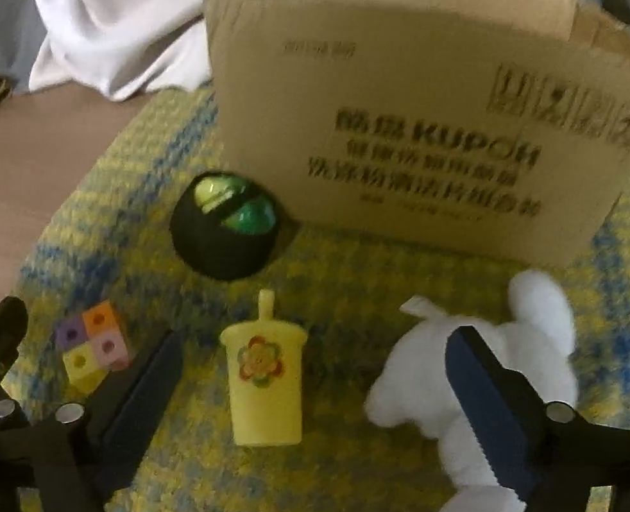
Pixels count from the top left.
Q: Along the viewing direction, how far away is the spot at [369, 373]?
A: 0.20 metres
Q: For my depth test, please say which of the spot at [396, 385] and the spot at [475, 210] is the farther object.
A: the spot at [475, 210]
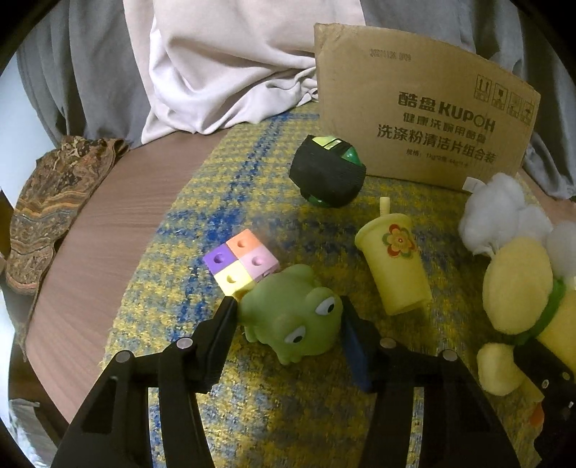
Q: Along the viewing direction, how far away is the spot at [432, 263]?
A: 0.14 metres
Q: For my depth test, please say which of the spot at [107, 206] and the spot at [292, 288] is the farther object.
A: the spot at [107, 206]
